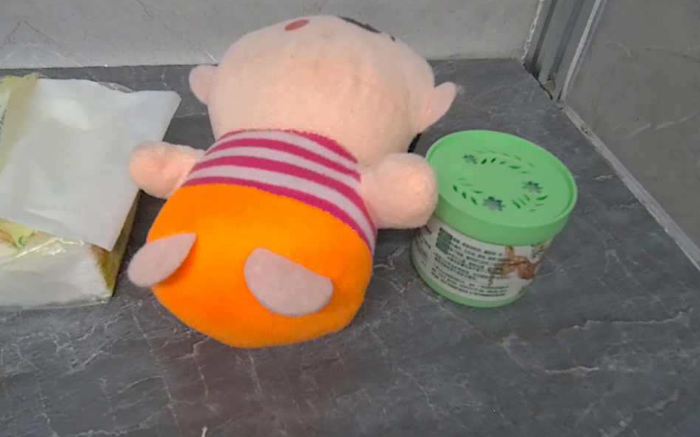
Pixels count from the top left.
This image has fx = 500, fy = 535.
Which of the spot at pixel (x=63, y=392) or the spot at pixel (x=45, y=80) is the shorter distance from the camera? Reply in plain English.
The spot at pixel (x=63, y=392) is closer to the camera.
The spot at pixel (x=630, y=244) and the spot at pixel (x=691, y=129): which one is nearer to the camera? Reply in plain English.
The spot at pixel (x=630, y=244) is closest.
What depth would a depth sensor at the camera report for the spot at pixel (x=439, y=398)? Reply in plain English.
Looks like 20.3 centimetres.
